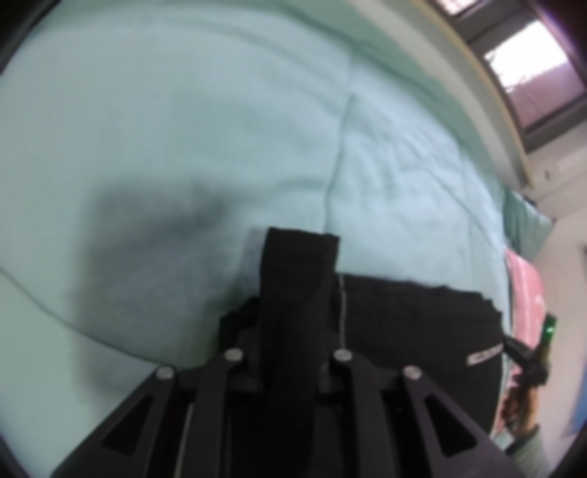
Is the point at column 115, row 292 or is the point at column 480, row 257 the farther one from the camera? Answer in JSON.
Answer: {"value": "point at column 480, row 257"}
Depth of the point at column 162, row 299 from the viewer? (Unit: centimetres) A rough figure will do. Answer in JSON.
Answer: {"value_cm": 11}
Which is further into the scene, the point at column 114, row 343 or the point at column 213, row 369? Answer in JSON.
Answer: {"value": "point at column 114, row 343"}
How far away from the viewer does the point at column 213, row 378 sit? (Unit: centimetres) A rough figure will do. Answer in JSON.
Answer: {"value_cm": 7}
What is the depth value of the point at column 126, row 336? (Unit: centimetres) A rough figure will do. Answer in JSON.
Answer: {"value_cm": 10}
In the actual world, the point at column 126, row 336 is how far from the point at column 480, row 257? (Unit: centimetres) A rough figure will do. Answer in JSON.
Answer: {"value_cm": 50}
